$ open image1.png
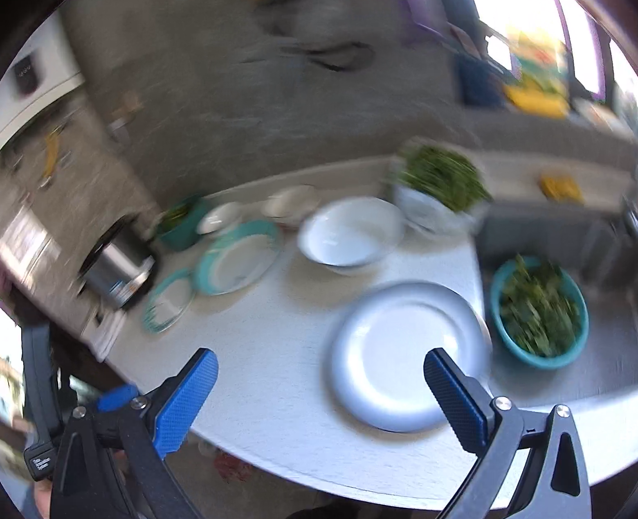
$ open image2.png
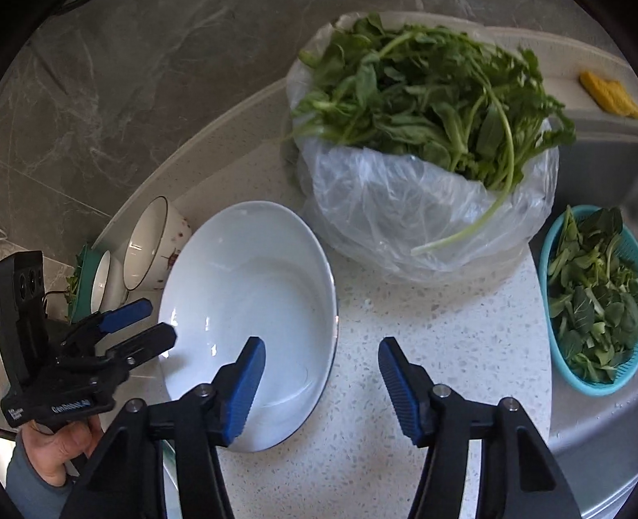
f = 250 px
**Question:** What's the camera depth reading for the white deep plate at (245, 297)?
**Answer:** ~19.6 centimetres

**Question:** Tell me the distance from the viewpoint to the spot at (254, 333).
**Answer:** ~18.5 centimetres

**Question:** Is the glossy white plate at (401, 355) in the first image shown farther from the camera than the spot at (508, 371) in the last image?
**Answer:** yes

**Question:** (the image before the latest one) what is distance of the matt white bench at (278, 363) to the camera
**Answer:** ~32.4 centimetres

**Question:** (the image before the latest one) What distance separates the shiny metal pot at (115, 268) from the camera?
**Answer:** ~49.9 centimetres

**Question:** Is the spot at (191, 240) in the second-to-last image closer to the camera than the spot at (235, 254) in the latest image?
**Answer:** no

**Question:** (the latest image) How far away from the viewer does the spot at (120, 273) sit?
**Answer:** ~31.8 centimetres

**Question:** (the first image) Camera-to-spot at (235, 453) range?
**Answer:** ~24.4 centimetres

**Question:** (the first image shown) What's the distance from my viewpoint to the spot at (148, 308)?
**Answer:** ~53.6 centimetres

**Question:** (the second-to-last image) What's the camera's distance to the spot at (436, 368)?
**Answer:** ~9.0 centimetres

